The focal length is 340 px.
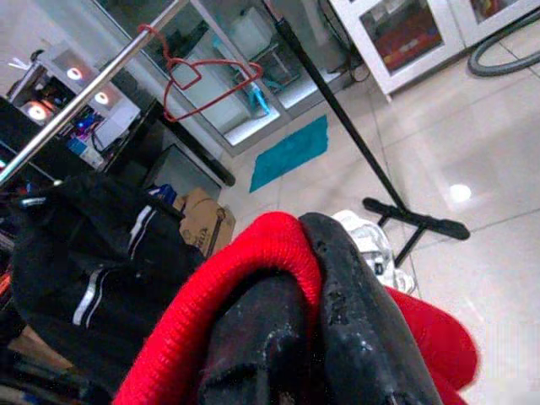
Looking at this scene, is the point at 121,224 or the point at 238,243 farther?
the point at 121,224

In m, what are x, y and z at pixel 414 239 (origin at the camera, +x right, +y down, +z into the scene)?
(0.438, 0.118, 1.019)

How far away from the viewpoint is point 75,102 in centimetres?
61.2

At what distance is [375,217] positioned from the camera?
117.3 cm

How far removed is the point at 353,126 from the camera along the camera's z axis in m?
0.89

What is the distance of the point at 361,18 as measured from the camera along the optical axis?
133.2cm

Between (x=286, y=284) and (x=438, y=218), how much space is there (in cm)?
109.1

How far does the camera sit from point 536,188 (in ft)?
2.94

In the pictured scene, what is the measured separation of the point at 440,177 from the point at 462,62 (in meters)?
0.61

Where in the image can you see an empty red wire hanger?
[207, 80]

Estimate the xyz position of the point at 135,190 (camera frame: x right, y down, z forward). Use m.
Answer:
(-0.311, -0.023, 0.797)

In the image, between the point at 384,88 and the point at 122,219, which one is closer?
the point at 122,219

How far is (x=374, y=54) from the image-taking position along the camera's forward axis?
1.41 meters

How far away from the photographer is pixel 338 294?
0.06m

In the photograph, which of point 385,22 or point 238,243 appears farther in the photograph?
point 385,22

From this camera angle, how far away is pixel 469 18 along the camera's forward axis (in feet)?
4.23

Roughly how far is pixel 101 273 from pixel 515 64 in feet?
4.67

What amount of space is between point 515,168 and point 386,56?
73.0 cm
